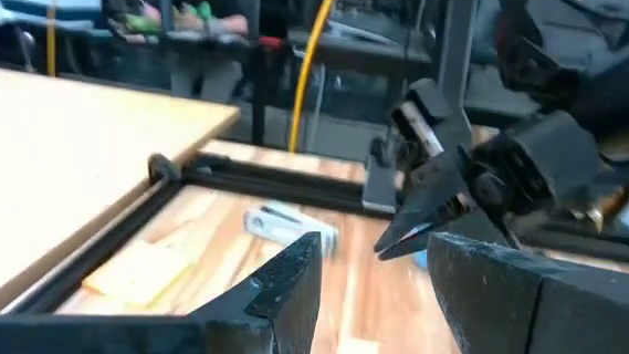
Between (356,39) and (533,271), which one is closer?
(533,271)

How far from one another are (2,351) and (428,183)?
242 mm

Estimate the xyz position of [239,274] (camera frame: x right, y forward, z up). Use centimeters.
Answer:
(-8.6, 41.5, -11.3)

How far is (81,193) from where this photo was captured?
53.4cm

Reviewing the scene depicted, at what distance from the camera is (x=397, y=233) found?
24.4 cm

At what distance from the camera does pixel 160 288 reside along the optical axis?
37.9 centimetres

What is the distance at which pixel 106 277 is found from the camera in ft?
1.262

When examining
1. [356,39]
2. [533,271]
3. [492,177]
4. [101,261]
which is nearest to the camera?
[533,271]

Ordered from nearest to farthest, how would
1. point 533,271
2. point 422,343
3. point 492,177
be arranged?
point 533,271, point 492,177, point 422,343

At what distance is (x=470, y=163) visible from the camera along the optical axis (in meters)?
0.249

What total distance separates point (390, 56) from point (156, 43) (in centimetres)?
135.8

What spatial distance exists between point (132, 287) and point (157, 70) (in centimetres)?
204.8

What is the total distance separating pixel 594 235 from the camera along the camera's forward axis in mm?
530

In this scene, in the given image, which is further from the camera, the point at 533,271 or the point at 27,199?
the point at 27,199

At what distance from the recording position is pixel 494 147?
240 millimetres

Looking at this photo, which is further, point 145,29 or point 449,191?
point 145,29

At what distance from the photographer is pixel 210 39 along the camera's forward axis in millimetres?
1732

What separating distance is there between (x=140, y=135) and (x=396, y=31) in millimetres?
614

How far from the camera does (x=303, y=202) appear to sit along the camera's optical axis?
0.555m

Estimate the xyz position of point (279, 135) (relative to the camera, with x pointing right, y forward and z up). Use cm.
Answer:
(-20.7, 215.2, 24.5)

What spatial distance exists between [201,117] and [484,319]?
86.1 cm

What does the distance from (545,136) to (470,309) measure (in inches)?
6.43

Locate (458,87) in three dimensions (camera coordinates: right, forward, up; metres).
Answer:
(0.191, 0.466, 0.118)
